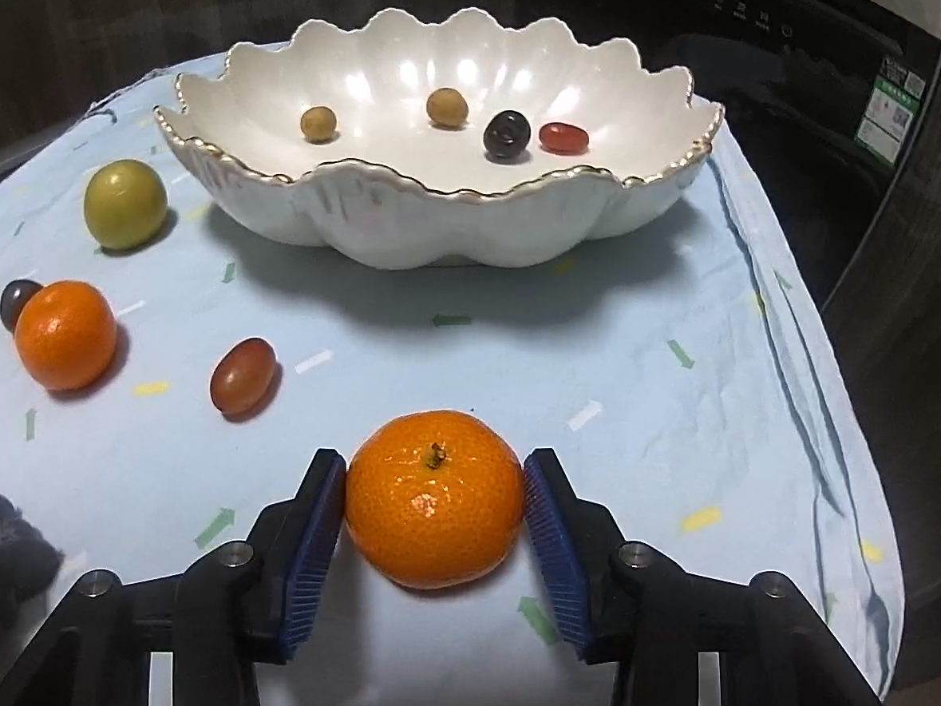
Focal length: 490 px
Prompt: narrower than 4 inches, the orange mandarin? (yes/no)
Response: yes

Prompt: How far away does the white scalloped bowl sit from the point where this was shot?
Response: approx. 6.1 inches

